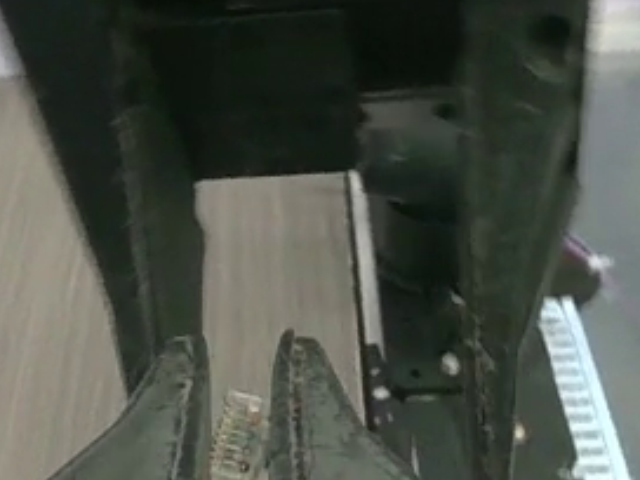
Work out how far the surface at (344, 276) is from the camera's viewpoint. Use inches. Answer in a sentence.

The z-distance from the camera to the surface at (344, 276) is 25.8 inches.

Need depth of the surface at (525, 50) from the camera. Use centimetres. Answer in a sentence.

The distance from the camera to the surface at (525, 50) is 16.0 centimetres.

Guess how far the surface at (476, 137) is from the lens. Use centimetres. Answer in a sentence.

Measured from the camera, the surface at (476, 137) is 16.4 centimetres away.

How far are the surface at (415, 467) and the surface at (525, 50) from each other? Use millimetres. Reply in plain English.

Straight-line distance, the surface at (415, 467) to the surface at (525, 50): 409 millimetres.

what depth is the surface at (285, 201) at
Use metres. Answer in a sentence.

The surface at (285, 201) lies at roughly 0.712 metres from the camera.

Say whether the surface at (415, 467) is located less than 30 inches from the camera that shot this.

Yep.

